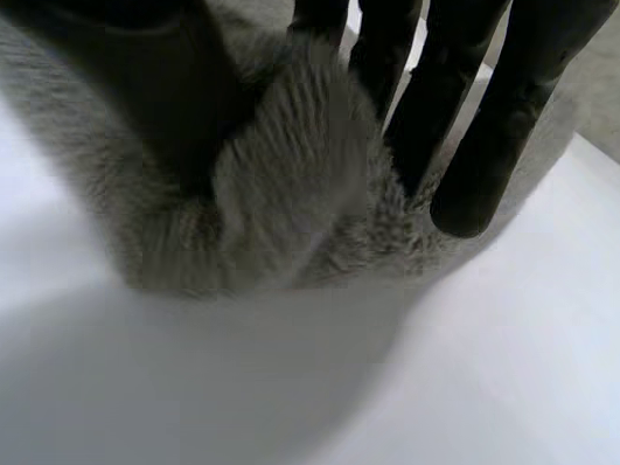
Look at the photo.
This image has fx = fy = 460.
Between the point at column 110, row 422 and the point at column 278, row 367, the nearer to the camera turns out to be the point at column 110, row 422.
Relative to the camera, the point at column 234, row 325 sits at a depth of 11.8 centimeters.
Of the point at column 359, row 372 and the point at column 250, row 445, the camera is closer to the point at column 250, row 445.
Along the camera's viewing axis, the point at column 398, row 420 is 11.8 centimeters out.
